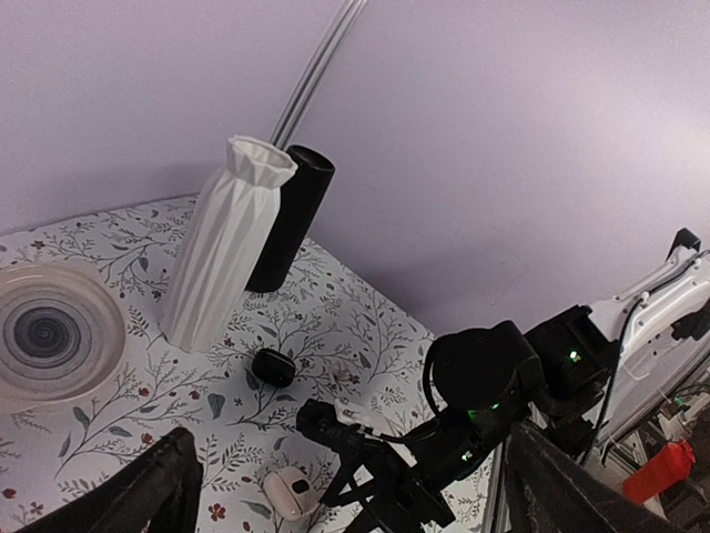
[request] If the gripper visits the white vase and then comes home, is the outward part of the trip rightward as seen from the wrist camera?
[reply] no
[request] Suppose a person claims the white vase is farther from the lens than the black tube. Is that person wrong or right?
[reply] wrong
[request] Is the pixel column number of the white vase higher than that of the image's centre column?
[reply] no
